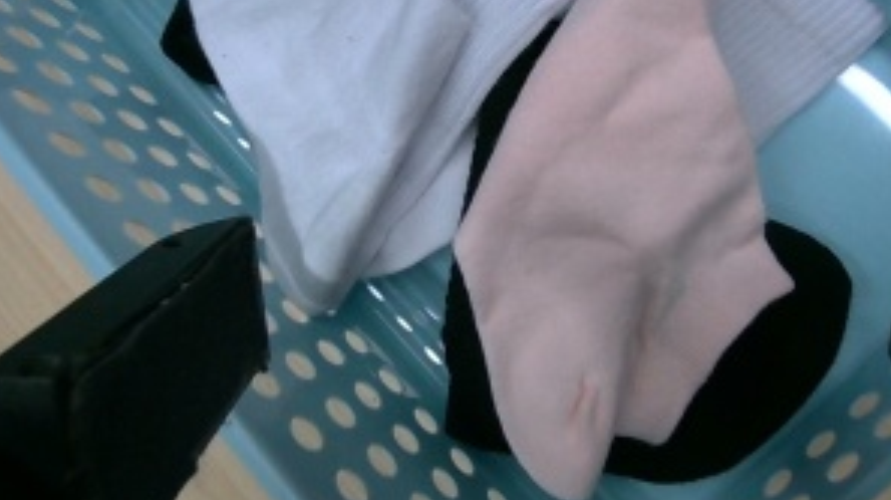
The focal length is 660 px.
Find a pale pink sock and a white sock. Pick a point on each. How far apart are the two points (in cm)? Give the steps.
Pale pink sock: at (624, 272), depth ≈ 16.2 cm
White sock: at (332, 25), depth ≈ 18.7 cm
Gap across the image ≈ 10.5 cm
Depth gap = 18.7 - 16.2 = 2.5 cm
Straight-line distance = sqrt(gap across the image^2 + depth gap^2) = sqrt(10.5^2 + 2.5^2) = 10.8 cm
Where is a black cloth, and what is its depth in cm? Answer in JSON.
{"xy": [775, 362], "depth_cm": 17.0}
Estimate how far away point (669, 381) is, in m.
0.17
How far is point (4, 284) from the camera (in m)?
0.23
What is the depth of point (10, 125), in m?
0.14
